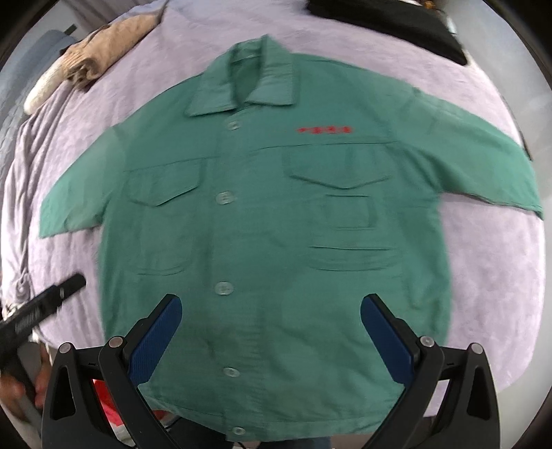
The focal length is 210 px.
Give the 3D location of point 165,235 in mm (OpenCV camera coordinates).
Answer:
(-127, -2, 230)

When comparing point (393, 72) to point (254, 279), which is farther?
point (393, 72)

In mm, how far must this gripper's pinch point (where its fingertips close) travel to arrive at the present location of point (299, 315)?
80

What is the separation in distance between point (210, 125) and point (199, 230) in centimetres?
15.4

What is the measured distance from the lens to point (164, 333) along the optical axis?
0.083m

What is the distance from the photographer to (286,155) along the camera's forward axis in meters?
0.231

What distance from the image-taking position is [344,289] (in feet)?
0.643

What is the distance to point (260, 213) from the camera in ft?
0.713

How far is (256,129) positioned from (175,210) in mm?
142

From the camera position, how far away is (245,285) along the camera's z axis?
0.206 meters

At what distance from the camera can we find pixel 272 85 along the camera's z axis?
255 mm

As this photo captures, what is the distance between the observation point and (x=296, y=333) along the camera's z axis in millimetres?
192

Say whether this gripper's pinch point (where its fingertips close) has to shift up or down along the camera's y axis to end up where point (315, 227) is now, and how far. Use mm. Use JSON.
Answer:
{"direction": "up", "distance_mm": 46}

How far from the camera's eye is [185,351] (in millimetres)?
202

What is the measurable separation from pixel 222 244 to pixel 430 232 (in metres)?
0.238

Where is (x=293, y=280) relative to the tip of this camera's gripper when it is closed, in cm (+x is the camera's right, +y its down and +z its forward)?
(1.9, 0.7, 7.5)

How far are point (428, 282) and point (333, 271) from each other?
120 millimetres

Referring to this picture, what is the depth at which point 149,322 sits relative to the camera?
7.7cm

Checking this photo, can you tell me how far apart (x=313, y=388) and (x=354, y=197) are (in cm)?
20.8

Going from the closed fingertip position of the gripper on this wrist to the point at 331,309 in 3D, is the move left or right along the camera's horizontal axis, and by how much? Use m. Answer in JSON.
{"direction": "right", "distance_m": 0.056}

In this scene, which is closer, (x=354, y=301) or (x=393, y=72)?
(x=354, y=301)

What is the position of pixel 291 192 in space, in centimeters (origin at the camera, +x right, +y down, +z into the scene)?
(2.0, -4.7, 22.0)

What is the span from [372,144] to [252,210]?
0.168 m

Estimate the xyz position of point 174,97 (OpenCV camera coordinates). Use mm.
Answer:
(-168, -239, 281)
